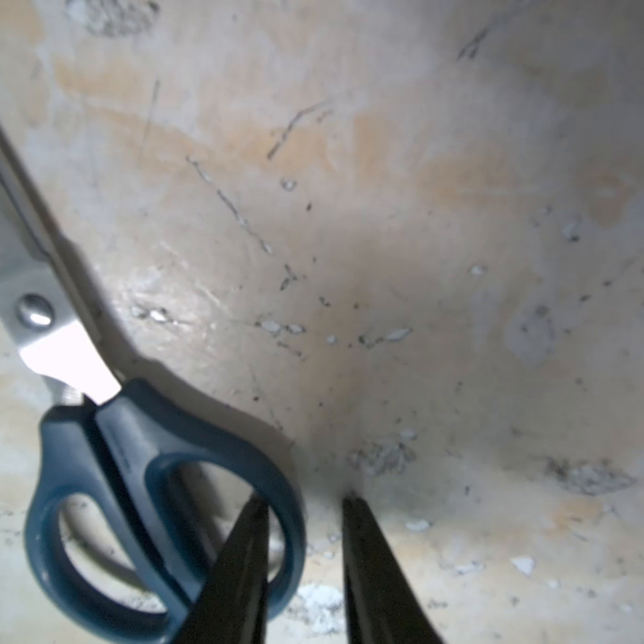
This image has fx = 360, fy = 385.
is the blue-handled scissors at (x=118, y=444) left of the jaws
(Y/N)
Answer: Y
